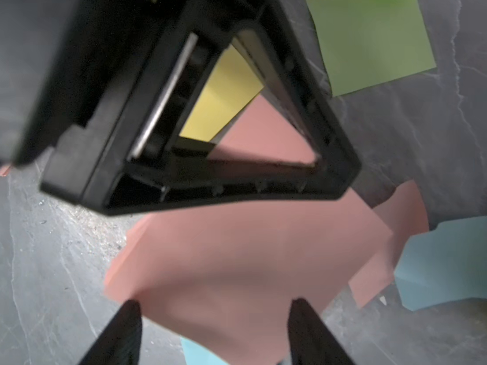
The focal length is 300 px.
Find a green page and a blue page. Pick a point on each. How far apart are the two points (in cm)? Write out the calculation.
Green page: pixel (367, 16), depth ≈ 20.9 cm
Blue page: pixel (446, 269), depth ≈ 19.5 cm
Difference in the image plane ≈ 16.7 cm
Depth difference = 20.9 − 19.5 = 1.4 cm
Straight-line distance = √(difference in the image plane² + depth difference²) = √(16.7² + 1.4²) = 16.8 cm
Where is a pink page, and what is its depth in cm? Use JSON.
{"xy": [402, 212], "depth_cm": 19.9}
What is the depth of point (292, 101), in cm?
8.0
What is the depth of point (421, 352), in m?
0.20
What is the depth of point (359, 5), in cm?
21.0
